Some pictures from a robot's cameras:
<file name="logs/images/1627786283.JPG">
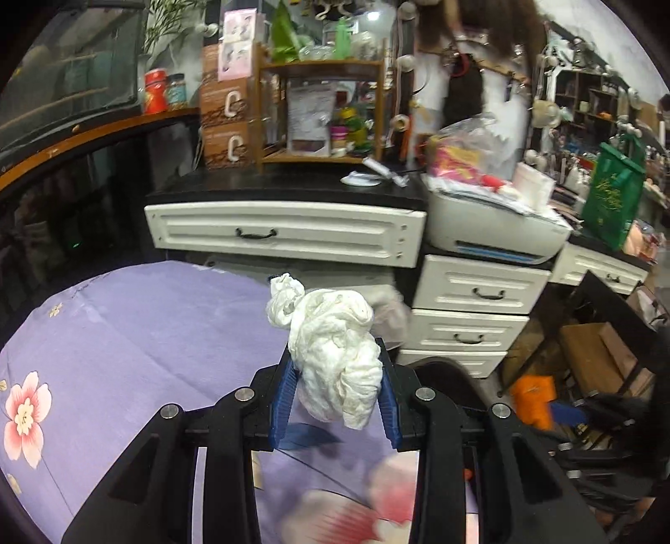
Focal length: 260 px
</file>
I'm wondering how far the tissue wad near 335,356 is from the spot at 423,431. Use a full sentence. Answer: The actual distance between the spot at 423,431 and the tissue wad near 335,356 is close to 4.4 cm.
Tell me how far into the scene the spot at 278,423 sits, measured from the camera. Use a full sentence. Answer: The distance between the camera and the spot at 278,423 comes out to 7.0 cm.
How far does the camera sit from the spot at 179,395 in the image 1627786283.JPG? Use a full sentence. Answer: Along the camera's viewing axis, the spot at 179,395 in the image 1627786283.JPG is 19.0 cm out.
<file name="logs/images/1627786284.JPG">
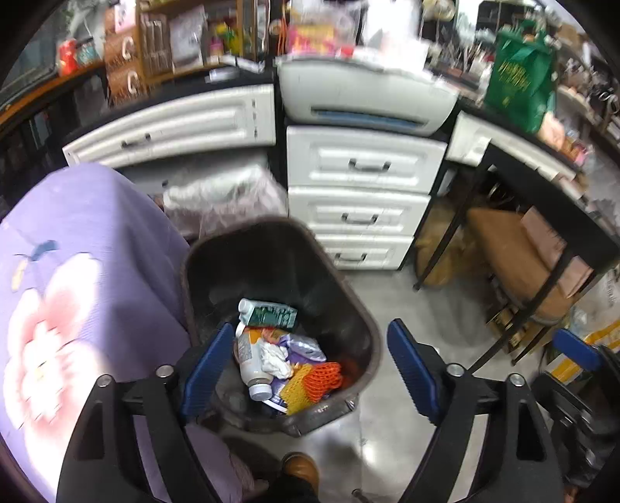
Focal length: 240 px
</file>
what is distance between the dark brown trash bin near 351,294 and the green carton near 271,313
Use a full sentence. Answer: The distance of the dark brown trash bin near 351,294 from the green carton near 271,313 is about 25.4 cm.
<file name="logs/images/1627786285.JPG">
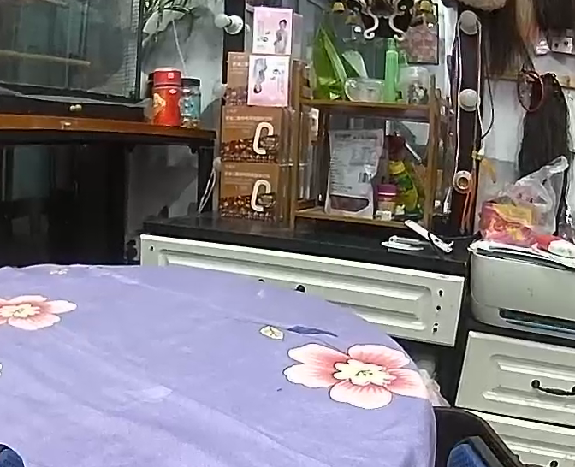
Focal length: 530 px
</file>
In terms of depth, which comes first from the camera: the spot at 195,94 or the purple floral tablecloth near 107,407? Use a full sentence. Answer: Of the spot at 195,94 and the purple floral tablecloth near 107,407, nearest the camera position is the purple floral tablecloth near 107,407.
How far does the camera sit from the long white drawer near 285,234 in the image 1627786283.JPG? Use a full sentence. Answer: The camera is separated from the long white drawer near 285,234 in the image 1627786283.JPG by 60.6 cm.
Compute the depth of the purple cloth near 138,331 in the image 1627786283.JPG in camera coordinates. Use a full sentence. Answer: The image puts the purple cloth near 138,331 in the image 1627786283.JPG at a depth of 24.2 cm.
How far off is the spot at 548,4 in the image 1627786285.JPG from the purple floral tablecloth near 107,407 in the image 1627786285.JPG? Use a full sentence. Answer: The direct distance between the purple floral tablecloth near 107,407 in the image 1627786285.JPG and the spot at 548,4 in the image 1627786285.JPG works out to 140.4 cm.
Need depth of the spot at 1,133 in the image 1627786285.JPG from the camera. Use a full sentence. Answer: The distance from the camera to the spot at 1,133 in the image 1627786285.JPG is 90.8 cm.
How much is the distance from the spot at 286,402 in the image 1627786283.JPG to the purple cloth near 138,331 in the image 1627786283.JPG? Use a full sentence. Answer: distance from the spot at 286,402 in the image 1627786283.JPG to the purple cloth near 138,331 in the image 1627786283.JPG is roughly 27.3 cm
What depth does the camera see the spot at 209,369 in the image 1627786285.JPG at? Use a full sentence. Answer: The image puts the spot at 209,369 in the image 1627786285.JPG at a depth of 50.3 cm.
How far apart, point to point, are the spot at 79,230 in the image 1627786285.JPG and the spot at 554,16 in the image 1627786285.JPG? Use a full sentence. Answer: distance from the spot at 79,230 in the image 1627786285.JPG to the spot at 554,16 in the image 1627786285.JPG is roughly 169.8 cm
